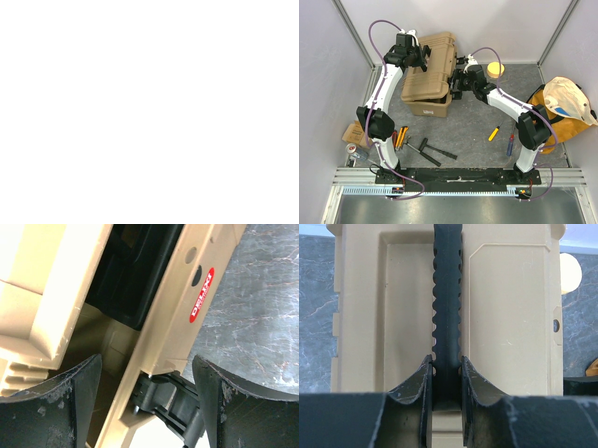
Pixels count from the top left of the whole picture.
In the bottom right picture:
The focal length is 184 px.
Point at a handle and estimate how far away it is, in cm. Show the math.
Position in the image: (447, 294)
Opposite edges: (432, 317), (459, 317)
Apparent size = 459 - 432 = 27 px
Actual size ≈ 2.0 cm
Distance = focal length * actual size / apparent size = 184 * 2.0 / 27 = 13.6 cm
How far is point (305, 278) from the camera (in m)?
0.35
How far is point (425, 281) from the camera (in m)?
0.17
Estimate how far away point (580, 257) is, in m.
0.56
